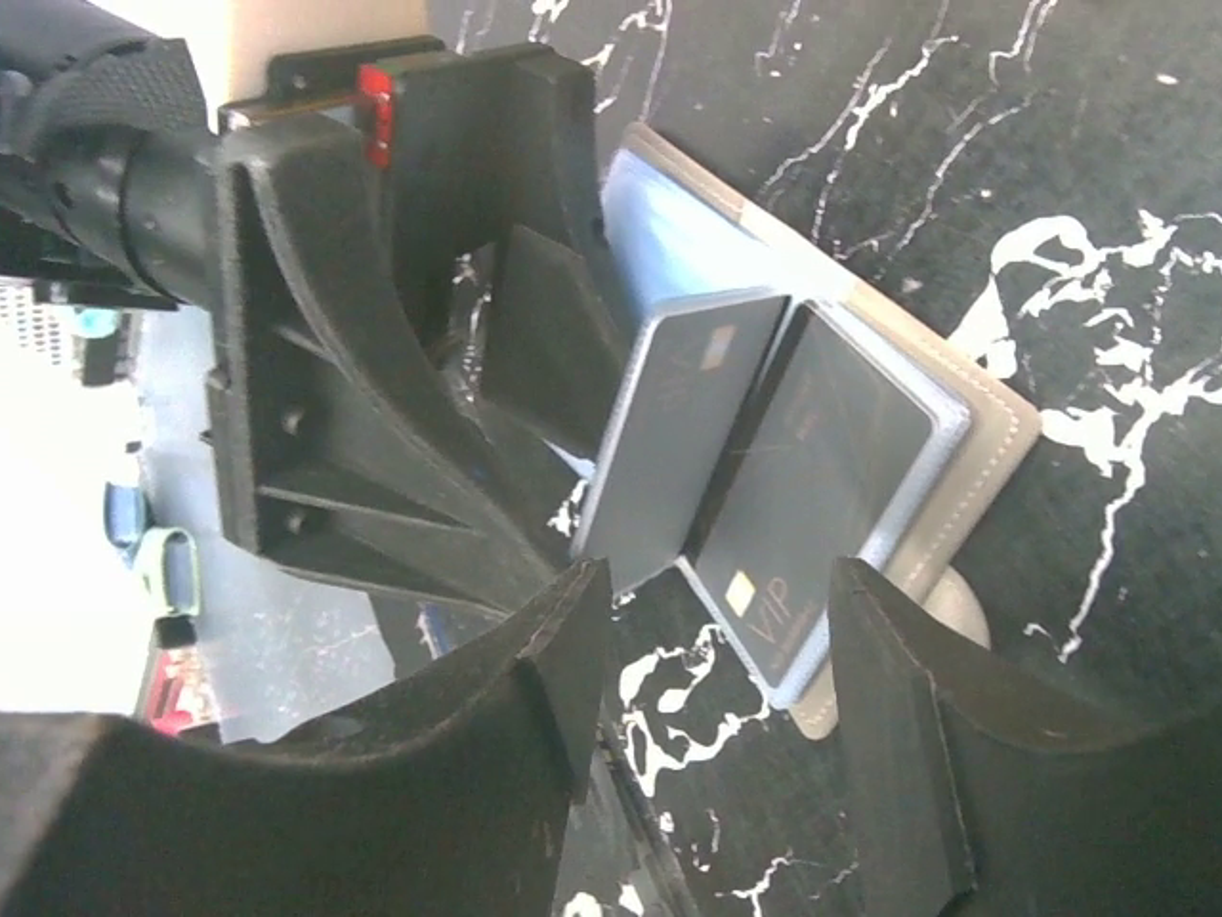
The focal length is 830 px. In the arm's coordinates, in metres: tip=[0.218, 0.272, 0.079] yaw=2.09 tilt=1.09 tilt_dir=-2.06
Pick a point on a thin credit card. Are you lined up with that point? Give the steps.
Thin credit card: at (854, 430)
Where the gripper would land, going straight down: (886, 546)
Offset right in the image ≈ -0.007 m
Offset up in the image ≈ 0.026 m
Image right, in the arm's axes = (cos(yaw), sin(yaw)) = (cos(2.09), sin(2.09)) = (-0.496, 0.868)
Image up, in the arm's axes = (-sin(yaw), cos(yaw)) = (-0.868, -0.496)
Move = offset right · image right + offset up · image up = -0.007 · (-0.496, 0.868) + 0.026 · (-0.868, -0.496) = (-0.019, -0.019) m
New position = tip + move = (0.218, 0.272) + (-0.019, -0.019) = (0.199, 0.253) m
Distance to move = √((-0.019)² + (-0.019)²) = 0.027 m
Lined up (within 0.02 m)? 0.027 ≥ 0.02, so no
